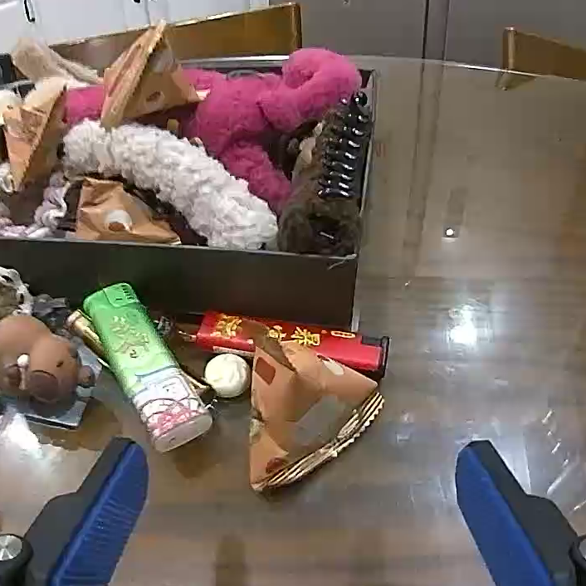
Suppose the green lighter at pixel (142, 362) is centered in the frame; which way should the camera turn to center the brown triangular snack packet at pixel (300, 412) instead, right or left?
right
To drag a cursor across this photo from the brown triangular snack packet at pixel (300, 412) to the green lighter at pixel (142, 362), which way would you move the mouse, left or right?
left
